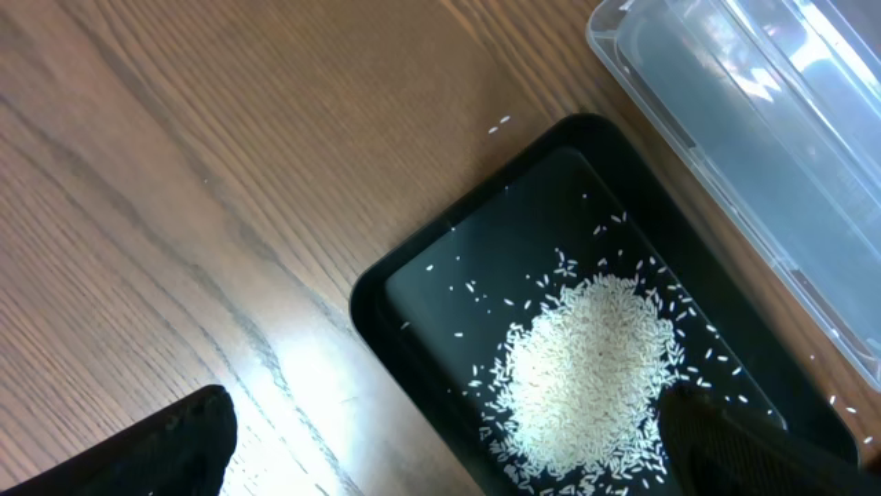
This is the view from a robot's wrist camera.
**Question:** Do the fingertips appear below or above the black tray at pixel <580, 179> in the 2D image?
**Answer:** below

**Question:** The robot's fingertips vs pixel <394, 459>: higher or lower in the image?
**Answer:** higher

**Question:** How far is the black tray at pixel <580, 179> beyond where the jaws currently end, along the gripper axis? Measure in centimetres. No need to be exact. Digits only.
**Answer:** 21

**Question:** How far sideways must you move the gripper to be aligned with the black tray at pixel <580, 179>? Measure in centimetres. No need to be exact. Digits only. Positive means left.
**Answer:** -9

